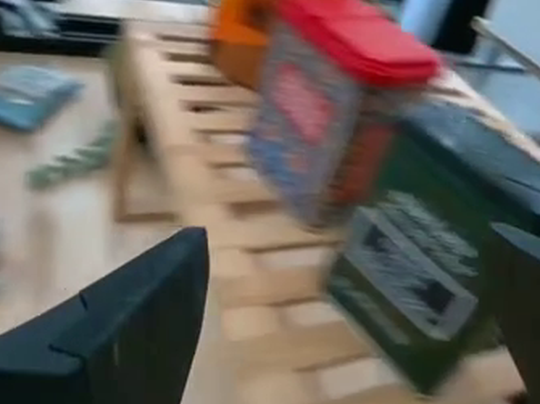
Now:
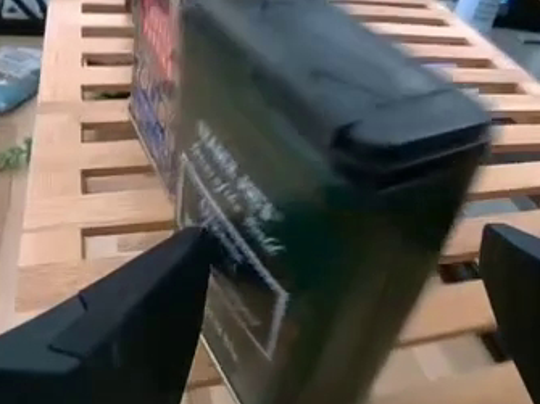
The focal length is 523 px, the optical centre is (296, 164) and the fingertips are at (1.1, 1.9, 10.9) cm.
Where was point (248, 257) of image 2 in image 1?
[436, 275]
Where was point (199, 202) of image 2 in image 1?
[377, 238]
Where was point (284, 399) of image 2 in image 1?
[440, 364]
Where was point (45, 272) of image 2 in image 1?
[244, 282]
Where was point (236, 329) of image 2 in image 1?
[405, 321]
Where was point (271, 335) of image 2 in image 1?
[451, 324]
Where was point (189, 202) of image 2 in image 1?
[367, 237]
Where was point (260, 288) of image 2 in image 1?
[444, 295]
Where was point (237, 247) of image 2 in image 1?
[422, 269]
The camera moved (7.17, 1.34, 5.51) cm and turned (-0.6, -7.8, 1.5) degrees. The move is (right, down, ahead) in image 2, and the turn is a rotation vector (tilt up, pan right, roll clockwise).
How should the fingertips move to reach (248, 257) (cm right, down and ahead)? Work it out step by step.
Same point in image 1: (436, 275)
Lens distortion: small
Without the rotation = (436, 275) rotated by (0.6, 7.8, -1.5) degrees = (518, 270)
Disparity in x = 518 − 248 = 270 px
Pixels from centre = 518 − 296 = 222 px
Depth = (focal length × move right − pixels from centre × move ahead) ÷ disparity = (523 × 7.17 − 222 × 5.51) ÷ 270 = (3749.91 − 1223.22) ÷ 270 = 2526.69 ÷ 270 = 9.4 cm
Right of the camera = (x − centre x) × depth ÷ focal length = (248 − 296) × 9.4 ÷ 523 = -0.9 cm
Down from the camera = (y − centre y) × depth ÷ focal length = (257 − 164) × 9.4 ÷ 523 = 1.7 cm
From the fingertips = (right, down, depth) − fingertips = (-0.9, 1.7, 9.4) − (1.1, 1.9, 10.9) = (-2.0, -0.2, -1.5) cm
Would the fingertips close on that exact spot? yes
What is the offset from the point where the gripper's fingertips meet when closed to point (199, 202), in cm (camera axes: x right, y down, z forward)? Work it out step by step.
Same point in image 1: (377, 238)
Lens distortion: small
Without the rotation = (377, 238) rotated by (0.6, 7.8, -1.5) degrees = (454, 231)
Disparity in x = 454 − 199 = 255 px
Pixels from centre = 454 − 296 = 158 px
Depth = (focal length × move right − pixels from centre × move ahead) ÷ disparity = (523 × 7.17 − 158 × 5.51) ÷ 255 = (3749.91 − 870.58) ÷ 255 = 2879.33 ÷ 255 = 11.3 cm
Right of the camera = (x − centre x) × depth ÷ focal length = (199 − 296) × 11.3 ÷ 523 = -2.1 cm
Down from the camera = (y − centre y) × depth ÷ focal length = (202 − 164) × 11.3 ÷ 523 = 0.8 cm
From the fingertips = (right, down, depth) − fingertips = (-2.1, 0.8, 11.3) − (1.1, 1.9, 10.9) = (-3.2, -1.1, 0.4) cm
Would the fingertips close on that exact spot? maybe
